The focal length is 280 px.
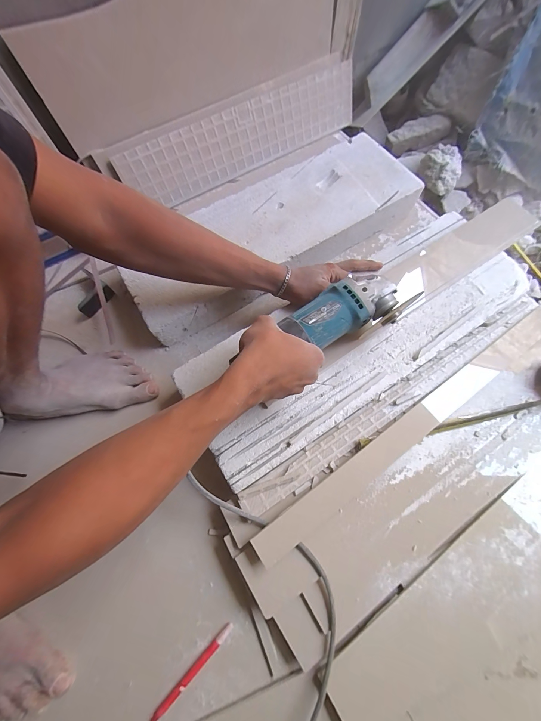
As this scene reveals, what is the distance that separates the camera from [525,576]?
0.371 m

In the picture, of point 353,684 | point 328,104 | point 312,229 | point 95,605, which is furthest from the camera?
point 328,104

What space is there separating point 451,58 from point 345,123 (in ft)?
0.818

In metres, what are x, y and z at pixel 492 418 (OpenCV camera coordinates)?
(0.330, 0.086, 0.412)

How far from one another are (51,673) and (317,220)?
0.758 meters

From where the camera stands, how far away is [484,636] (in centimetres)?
34.8

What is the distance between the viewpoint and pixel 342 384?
0.412 metres

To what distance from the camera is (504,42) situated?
0.582 metres

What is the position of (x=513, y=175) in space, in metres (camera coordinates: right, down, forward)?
(0.570, -0.433, 0.651)

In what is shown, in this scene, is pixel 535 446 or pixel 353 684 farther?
pixel 535 446

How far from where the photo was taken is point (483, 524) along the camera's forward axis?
39.3 cm

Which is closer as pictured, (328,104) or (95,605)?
(95,605)

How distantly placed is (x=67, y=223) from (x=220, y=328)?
0.911ft

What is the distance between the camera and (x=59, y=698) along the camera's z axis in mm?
346

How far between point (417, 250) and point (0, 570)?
0.632 m

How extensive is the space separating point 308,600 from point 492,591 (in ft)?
0.781

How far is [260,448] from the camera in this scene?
1.262 ft

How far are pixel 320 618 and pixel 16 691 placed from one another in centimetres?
37.8

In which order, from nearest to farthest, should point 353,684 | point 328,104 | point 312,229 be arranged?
point 353,684
point 312,229
point 328,104

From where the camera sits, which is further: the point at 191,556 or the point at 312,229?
the point at 312,229

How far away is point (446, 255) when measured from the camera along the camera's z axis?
18.80 inches

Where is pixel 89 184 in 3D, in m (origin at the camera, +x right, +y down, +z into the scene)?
(-0.182, -0.177, 0.279)

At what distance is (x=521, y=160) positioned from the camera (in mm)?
634
